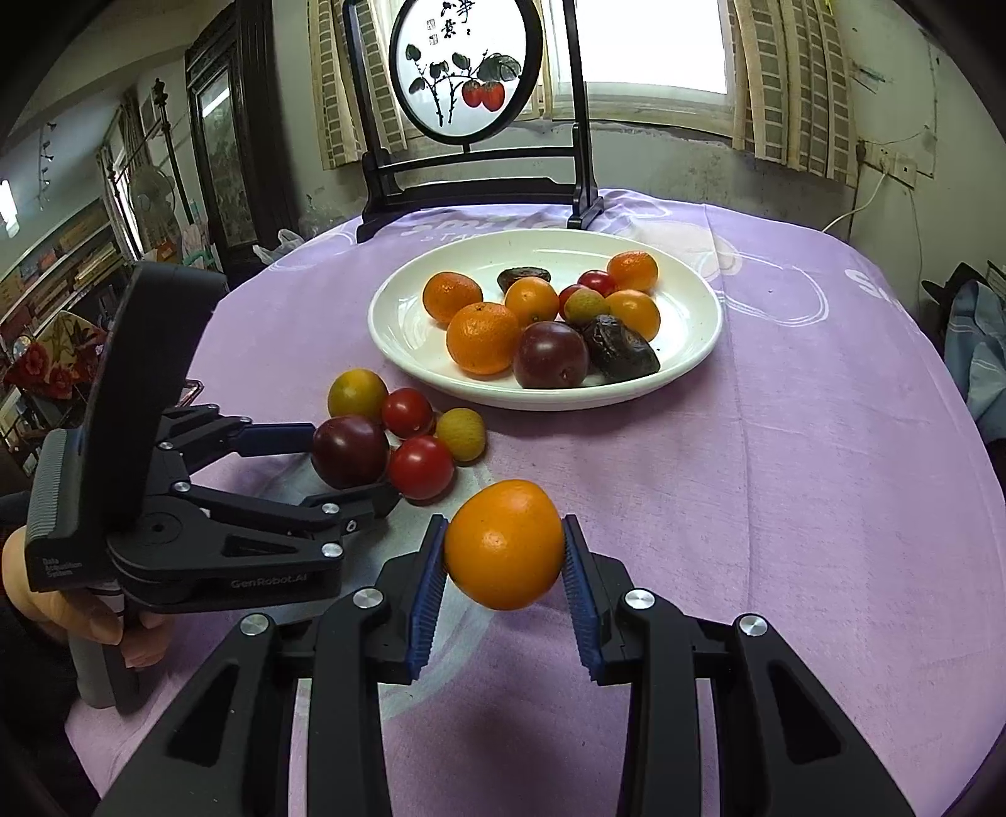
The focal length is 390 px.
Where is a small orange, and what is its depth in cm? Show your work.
Location: (448, 290)
Endpoints: (425, 309), (471, 279)
Apparent span = sqrt((471 - 425)**2 + (309 - 279)**2) = 55 px
True span ~ 3.9 cm
Depth = focal length * true span / apparent span = 390 * 3.9 / 55 = 27.7 cm
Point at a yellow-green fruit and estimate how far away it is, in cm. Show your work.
Location: (459, 427)
Endpoints: (447, 411), (481, 454)
Apparent span = sqrt((481 - 447)**2 + (454 - 411)**2) = 55 px
True span ~ 2.7 cm
Depth = focal length * true span / apparent span = 390 * 2.7 / 55 = 19.1 cm
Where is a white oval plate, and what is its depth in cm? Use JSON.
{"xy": [407, 335], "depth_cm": 26.7}
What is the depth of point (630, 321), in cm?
22.5
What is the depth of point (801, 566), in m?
0.127
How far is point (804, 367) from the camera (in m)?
0.212
